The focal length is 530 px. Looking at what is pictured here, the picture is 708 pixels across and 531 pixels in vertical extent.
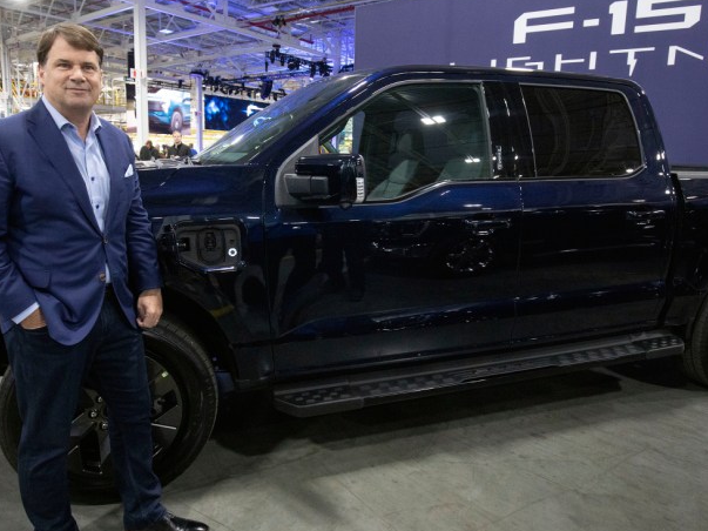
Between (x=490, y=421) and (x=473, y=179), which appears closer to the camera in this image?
(x=473, y=179)

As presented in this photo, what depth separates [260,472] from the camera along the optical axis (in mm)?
2511

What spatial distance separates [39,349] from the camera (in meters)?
1.53

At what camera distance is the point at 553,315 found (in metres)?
2.89

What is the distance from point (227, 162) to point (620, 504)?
88.3 inches

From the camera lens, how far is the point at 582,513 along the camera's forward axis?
91.4 inches

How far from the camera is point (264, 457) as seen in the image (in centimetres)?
264

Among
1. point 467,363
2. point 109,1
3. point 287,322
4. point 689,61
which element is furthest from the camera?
point 109,1

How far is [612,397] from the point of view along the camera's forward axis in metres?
3.43

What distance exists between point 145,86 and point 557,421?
14.3 meters

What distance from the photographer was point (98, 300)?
1.59 m

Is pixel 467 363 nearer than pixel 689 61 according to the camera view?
Yes

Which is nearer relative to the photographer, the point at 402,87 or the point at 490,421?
the point at 402,87

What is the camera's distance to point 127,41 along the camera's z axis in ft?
72.1

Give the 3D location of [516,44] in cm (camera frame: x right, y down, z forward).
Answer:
(196, -270, 643)

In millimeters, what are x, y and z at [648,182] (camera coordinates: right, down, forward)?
(1620, -464, 3011)

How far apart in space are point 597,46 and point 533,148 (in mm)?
4170

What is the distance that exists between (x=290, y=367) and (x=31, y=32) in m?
22.1

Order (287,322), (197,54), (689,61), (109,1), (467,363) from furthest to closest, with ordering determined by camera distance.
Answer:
1. (197,54)
2. (109,1)
3. (689,61)
4. (467,363)
5. (287,322)

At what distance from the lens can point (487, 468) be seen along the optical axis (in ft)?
8.57

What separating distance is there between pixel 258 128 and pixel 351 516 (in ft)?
6.00

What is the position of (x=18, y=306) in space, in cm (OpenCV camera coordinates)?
(-93, 11, 143)

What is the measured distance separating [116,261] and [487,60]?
610cm
